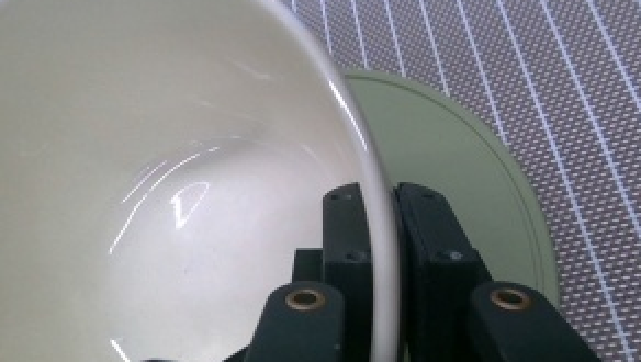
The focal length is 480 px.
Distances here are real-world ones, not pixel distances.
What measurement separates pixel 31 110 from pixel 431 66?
0.454 feet

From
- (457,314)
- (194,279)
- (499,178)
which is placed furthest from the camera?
(194,279)

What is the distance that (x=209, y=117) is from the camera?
0.556 feet

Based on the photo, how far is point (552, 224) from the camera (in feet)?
0.435

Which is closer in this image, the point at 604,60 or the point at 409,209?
the point at 409,209

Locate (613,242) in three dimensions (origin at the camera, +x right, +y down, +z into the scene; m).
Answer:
(0.079, 0.017, 0.125)

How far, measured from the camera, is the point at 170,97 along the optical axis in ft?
0.547

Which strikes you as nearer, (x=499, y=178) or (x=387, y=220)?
(x=387, y=220)

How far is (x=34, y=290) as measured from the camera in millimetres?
175

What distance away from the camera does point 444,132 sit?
0.152 m

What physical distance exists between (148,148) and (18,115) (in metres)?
0.042

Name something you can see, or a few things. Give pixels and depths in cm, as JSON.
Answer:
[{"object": "cream bowl", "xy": [117, 185], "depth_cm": 18.1}]

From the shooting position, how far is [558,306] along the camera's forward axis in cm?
12.0

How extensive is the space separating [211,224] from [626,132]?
0.445 feet

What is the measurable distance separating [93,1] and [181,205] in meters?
0.073

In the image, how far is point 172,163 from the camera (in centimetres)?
17.9

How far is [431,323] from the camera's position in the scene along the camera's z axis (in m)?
0.073

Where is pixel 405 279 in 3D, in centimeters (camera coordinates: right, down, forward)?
(1.4, 1.7, 7.9)
